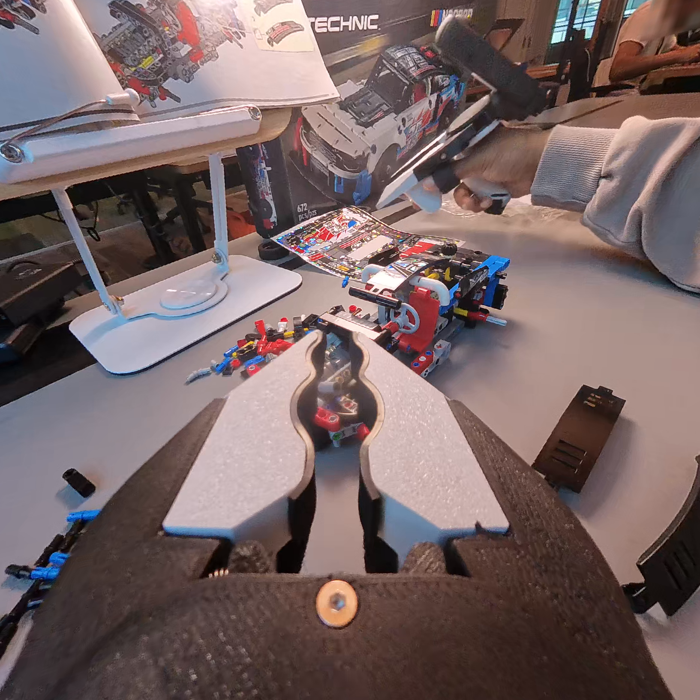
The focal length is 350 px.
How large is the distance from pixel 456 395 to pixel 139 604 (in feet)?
0.734

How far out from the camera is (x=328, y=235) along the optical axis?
486 mm

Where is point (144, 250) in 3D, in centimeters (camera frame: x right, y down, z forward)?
(-155.7, -74.3, 260.2)

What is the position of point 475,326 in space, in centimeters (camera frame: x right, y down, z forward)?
(11.0, -2.0, 31.2)

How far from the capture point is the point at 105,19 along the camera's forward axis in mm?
255

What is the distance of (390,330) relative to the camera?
230mm

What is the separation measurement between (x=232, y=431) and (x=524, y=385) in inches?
8.91

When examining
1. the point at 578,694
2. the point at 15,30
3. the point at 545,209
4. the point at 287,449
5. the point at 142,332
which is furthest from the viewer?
the point at 545,209

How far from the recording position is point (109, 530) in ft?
0.197

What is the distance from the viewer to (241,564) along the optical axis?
0.055 meters

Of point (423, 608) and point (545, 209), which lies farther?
point (545, 209)

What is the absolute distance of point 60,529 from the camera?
0.185 metres

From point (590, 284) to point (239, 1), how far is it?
428mm

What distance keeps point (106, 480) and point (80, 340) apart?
19.8 centimetres

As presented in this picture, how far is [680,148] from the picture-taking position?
0.999 ft

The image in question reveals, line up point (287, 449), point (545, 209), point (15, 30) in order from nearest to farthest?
1. point (287, 449)
2. point (15, 30)
3. point (545, 209)

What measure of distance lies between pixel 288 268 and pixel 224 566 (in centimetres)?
42.1

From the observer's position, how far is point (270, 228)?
1.771 feet

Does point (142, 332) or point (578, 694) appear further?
point (142, 332)

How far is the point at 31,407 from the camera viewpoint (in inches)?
10.66

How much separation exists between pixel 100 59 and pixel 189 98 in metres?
0.061

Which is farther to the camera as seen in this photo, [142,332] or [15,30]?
[142,332]

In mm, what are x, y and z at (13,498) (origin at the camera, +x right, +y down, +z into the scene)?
(-209, 93, 203)
